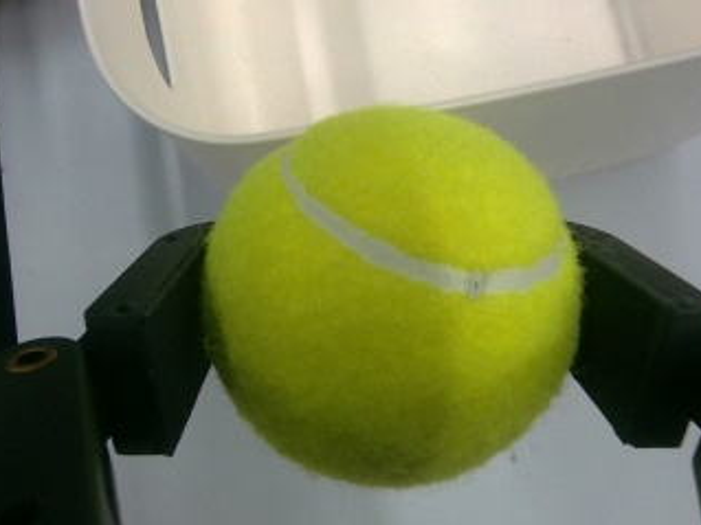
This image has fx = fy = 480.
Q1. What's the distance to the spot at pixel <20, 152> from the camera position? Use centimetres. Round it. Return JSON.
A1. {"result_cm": 26}

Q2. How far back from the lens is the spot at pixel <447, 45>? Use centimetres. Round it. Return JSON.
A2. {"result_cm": 27}

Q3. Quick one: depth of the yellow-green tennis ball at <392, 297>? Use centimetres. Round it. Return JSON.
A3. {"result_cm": 7}

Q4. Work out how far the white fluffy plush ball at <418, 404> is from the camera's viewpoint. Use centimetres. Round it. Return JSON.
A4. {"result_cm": null}

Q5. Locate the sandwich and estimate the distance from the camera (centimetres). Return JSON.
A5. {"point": null, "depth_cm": null}

